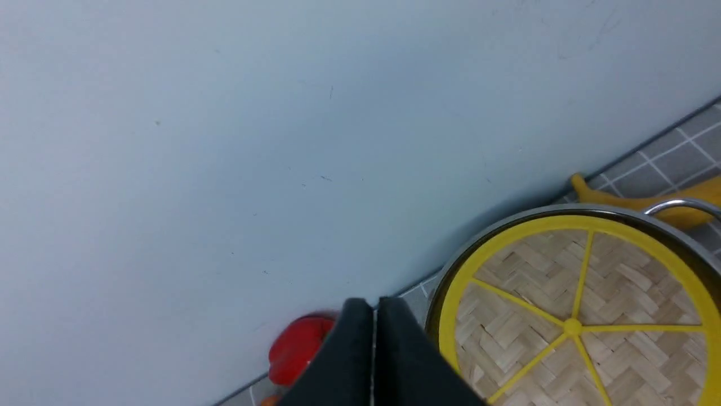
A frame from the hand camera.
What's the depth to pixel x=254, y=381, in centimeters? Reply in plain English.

In camera coordinates, pixel x=254, y=381 has a depth of 60.9 centimeters.

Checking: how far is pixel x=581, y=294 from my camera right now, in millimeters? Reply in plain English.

From the lens, pixel x=581, y=294 is about 413 millimeters away.

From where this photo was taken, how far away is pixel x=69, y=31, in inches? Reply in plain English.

Along the camera's viewing axis, pixel x=69, y=31 is 9.6 inches out.

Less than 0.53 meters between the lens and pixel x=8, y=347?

yes

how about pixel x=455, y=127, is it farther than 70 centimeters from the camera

no

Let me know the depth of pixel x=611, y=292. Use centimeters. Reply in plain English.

From where the picture was taken, pixel x=611, y=292 is about 40.7 centimeters away.

